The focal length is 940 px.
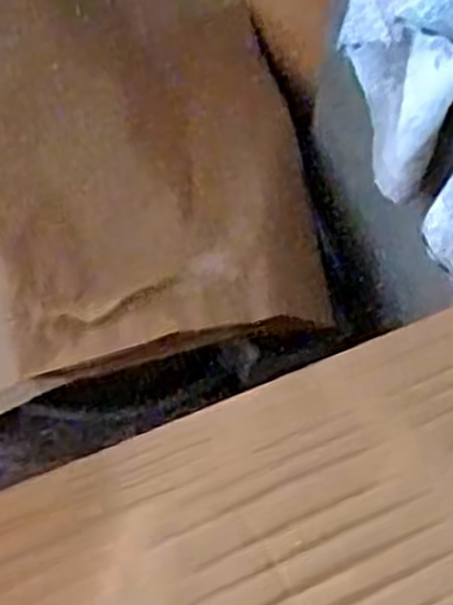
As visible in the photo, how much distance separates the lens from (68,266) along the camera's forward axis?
4.185ft

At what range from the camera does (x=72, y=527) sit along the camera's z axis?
577mm

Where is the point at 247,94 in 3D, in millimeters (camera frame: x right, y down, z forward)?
(31, -275, 1306)

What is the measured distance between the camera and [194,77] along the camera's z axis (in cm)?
135.9

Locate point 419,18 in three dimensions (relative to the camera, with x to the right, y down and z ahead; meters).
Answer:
(0.142, -0.205, 0.705)

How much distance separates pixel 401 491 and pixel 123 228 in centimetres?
77.9

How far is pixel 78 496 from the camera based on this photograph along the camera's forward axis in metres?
0.586

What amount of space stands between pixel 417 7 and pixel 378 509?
14.59 inches

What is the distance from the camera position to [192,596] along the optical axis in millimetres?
550

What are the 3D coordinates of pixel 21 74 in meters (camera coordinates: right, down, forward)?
(-0.272, -0.301, 1.347)

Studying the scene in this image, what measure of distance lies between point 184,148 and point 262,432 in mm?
762

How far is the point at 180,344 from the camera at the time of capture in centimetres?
105.8

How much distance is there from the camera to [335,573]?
0.546 meters

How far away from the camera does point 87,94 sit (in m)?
1.349

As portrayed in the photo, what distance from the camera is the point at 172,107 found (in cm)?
134.3
